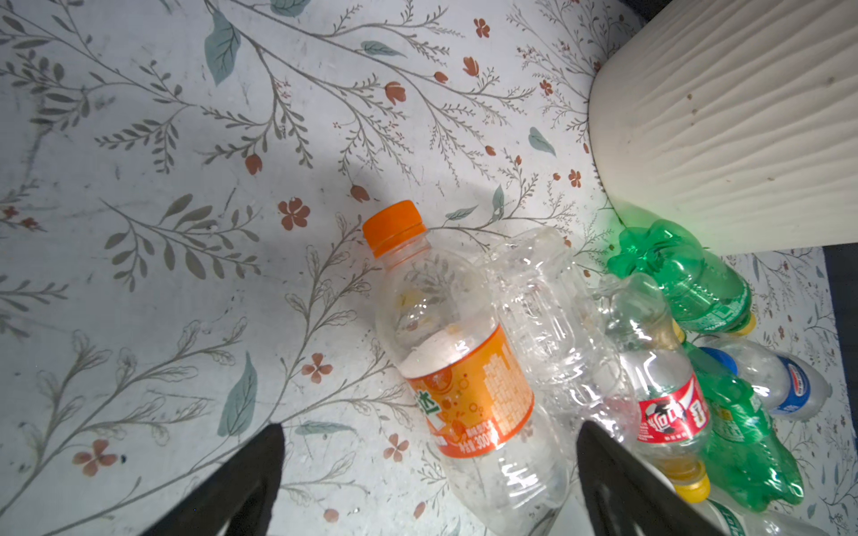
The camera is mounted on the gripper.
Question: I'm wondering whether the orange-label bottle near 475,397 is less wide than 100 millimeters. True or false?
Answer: True.

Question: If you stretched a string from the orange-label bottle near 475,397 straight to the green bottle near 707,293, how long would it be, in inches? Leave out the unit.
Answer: 8.8

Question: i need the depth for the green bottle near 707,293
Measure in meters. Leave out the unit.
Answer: 0.235

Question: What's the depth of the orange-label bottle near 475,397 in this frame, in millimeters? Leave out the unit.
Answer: 133

